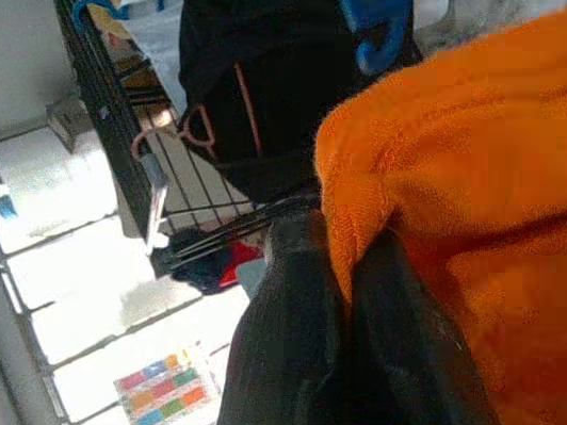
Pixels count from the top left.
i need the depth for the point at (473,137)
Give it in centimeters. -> 8.5 centimeters
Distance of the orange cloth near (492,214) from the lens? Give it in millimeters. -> 88 millimeters
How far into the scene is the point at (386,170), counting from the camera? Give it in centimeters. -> 7.9 centimeters
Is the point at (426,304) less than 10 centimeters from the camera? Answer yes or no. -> Yes
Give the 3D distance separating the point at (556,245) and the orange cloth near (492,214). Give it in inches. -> 0.9 inches
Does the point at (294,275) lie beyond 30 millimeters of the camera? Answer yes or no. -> Yes
